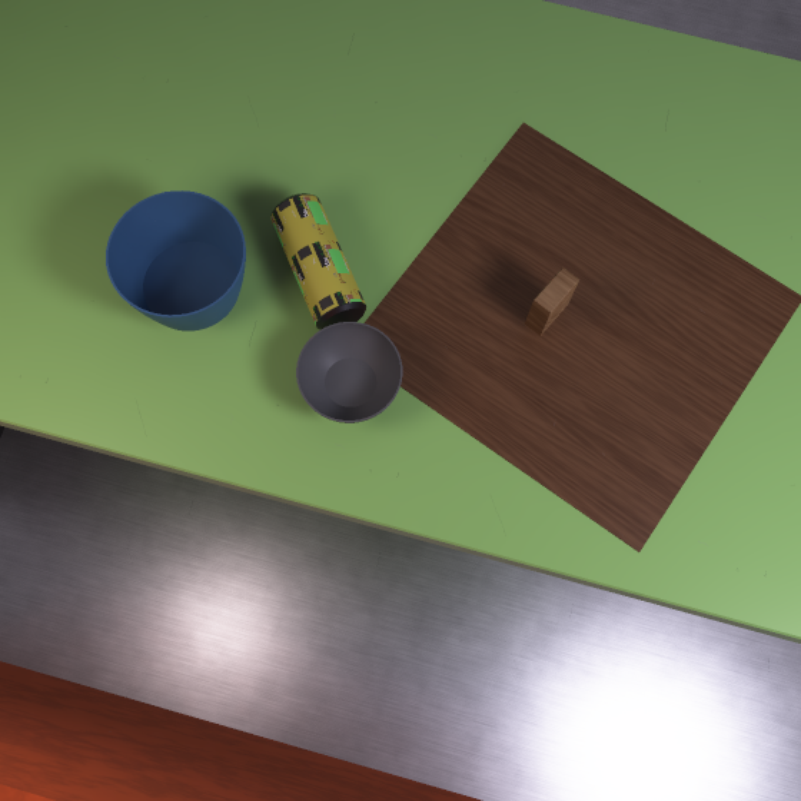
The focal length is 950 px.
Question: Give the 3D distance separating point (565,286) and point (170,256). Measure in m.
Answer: 0.401m

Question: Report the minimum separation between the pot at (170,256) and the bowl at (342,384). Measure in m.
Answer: 0.083m

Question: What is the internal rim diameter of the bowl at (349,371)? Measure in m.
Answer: 0.097m

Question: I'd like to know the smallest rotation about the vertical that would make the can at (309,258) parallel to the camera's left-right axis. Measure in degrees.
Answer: 67 degrees

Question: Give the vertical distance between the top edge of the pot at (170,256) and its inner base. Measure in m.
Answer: 0.074m

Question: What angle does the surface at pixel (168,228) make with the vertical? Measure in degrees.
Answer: 13 degrees

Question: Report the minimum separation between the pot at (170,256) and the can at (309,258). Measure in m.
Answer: 0.040m

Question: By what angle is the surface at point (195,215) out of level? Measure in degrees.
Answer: 78 degrees

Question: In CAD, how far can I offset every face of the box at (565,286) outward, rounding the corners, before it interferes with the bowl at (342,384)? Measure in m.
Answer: 0.135m

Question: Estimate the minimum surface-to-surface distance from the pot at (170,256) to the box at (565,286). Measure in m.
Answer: 0.275m

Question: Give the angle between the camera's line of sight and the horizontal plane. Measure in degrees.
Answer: 73 degrees

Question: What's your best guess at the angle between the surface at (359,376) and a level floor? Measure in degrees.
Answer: 0 degrees

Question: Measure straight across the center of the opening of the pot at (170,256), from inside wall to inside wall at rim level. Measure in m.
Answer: 0.127m

